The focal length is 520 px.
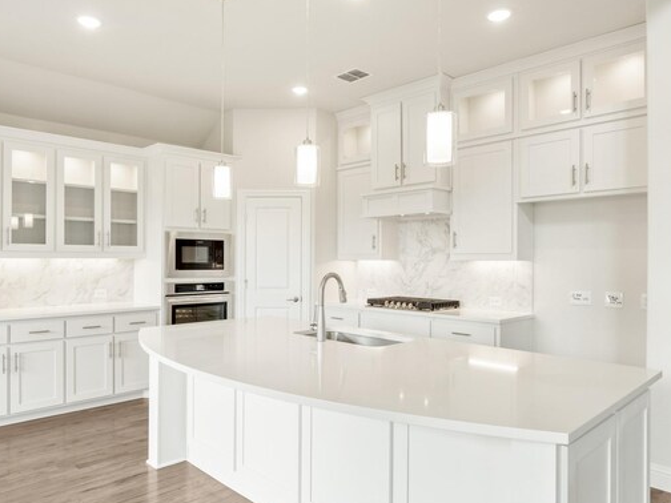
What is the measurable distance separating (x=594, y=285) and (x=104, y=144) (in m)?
4.24

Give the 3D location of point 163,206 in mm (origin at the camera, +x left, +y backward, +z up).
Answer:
(1599, -4746, 413)

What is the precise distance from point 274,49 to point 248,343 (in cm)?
233

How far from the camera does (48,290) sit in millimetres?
4603

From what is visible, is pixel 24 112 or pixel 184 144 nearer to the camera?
pixel 24 112

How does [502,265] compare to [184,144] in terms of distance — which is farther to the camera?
[184,144]

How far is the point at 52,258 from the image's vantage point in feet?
15.0

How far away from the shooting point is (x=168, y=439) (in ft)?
10.5

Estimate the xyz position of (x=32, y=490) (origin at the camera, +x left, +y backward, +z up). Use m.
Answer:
(1.72, -2.86, -1.36)

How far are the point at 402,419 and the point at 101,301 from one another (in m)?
4.17

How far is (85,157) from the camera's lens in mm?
4525

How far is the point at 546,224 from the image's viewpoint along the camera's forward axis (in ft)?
13.9

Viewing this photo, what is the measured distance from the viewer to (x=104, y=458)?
3317mm

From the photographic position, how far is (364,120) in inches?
210

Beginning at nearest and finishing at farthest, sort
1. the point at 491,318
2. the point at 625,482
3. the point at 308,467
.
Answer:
the point at 625,482
the point at 308,467
the point at 491,318

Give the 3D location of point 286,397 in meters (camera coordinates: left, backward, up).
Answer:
(0.16, -1.72, -0.48)

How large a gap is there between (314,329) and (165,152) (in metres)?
2.62

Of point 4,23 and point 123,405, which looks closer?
point 4,23

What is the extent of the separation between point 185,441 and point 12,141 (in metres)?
2.82

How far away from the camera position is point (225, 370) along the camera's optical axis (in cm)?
202

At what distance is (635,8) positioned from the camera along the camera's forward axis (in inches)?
130

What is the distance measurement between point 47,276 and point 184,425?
2.31 meters

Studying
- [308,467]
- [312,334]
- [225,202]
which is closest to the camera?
[308,467]
